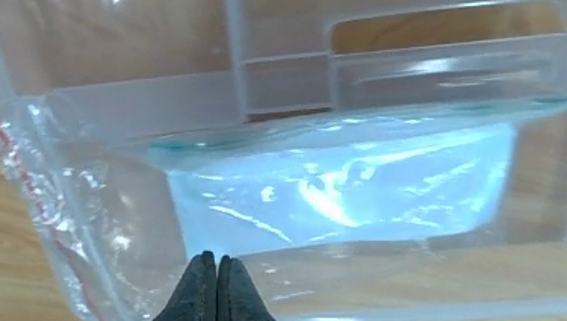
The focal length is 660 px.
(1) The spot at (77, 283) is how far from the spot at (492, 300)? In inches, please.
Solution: 5.3 inches.
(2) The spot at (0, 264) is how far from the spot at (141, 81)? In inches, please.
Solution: 3.3 inches.
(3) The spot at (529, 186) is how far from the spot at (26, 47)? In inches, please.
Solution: 5.7 inches.
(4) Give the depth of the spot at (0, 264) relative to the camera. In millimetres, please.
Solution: 204 millimetres.
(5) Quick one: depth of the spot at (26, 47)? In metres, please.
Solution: 0.165 metres.
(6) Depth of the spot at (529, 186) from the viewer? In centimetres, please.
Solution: 19.3 centimetres.
